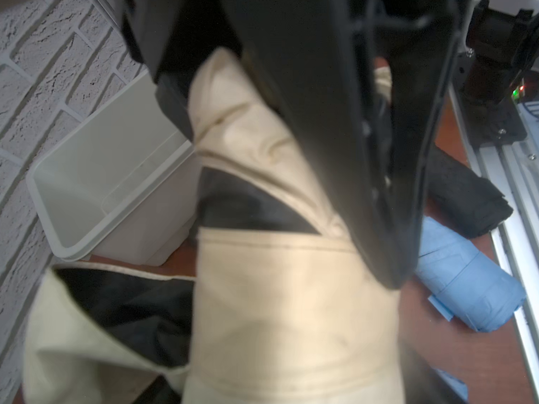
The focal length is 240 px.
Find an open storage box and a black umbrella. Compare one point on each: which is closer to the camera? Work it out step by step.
Open storage box: at (74, 197), depth ≈ 43.3 cm
Black umbrella: at (469, 197), depth ≈ 30.0 cm
Comparison: 30.0 < 43.3
Answer: black umbrella
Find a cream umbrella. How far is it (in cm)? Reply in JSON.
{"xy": [288, 322], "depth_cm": 5.2}
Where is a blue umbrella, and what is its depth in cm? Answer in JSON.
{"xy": [469, 278], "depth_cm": 26.5}
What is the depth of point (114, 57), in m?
0.604
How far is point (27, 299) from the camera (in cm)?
42.0
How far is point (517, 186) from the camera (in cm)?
33.0
